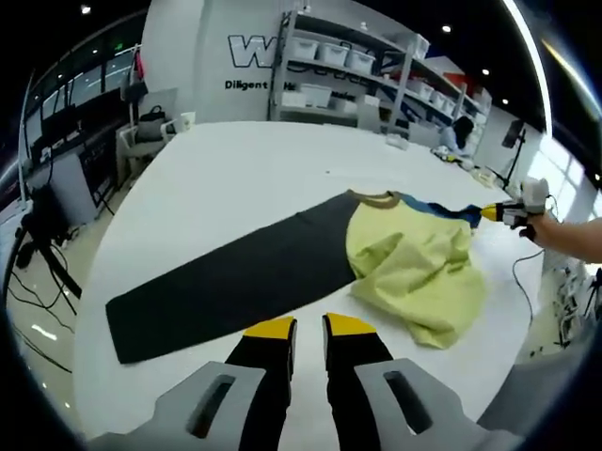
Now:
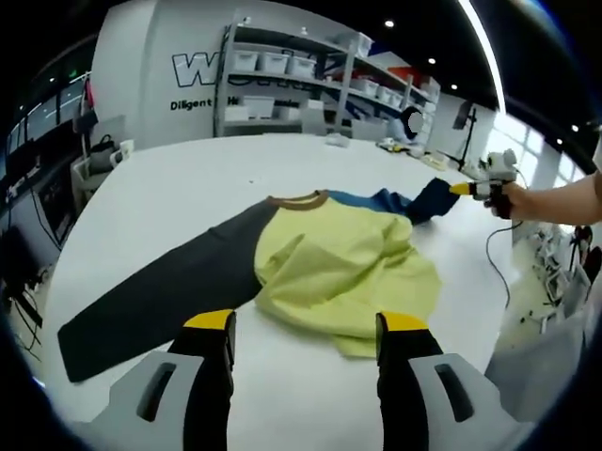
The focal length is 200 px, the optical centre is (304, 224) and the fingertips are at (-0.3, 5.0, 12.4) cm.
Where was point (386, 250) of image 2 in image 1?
[451, 257]
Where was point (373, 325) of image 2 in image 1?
[443, 319]
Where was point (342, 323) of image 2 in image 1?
[422, 314]
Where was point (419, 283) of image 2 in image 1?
[470, 290]
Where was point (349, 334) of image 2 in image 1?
[425, 324]
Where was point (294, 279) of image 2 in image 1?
[392, 271]
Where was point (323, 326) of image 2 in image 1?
[408, 314]
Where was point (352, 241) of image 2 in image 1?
[429, 245]
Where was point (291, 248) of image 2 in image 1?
[388, 244]
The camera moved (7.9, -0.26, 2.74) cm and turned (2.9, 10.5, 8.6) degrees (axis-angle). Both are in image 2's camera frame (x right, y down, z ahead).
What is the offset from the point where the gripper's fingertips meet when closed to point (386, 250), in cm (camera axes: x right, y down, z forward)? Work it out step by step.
Same point in image 1: (451, 257)
Lens distortion: too large to triangulate
Depth ≈ 27.9 cm
Right of the camera ≈ 12.2 cm
Down from the camera ≈ 3.9 cm
Offset = (right, down, depth) - fingertips = (12.2, 3.9, 27.9) - (-0.3, 5.0, 12.4) = (12.5, -1.1, 15.5) cm
Between the fingers? no
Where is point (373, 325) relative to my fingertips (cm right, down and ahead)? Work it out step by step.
Same point in image 1: (443, 319)
Lens distortion: too large to triangulate
Depth ≈ 17.5 cm
Right of the camera ≈ 7.0 cm
Down from the camera ≈ 10.3 cm
Offset = (right, down, depth) - fingertips = (7.0, 10.3, 17.5) - (-0.3, 5.0, 12.4) = (7.3, 5.3, 5.1) cm
Between the fingers? no
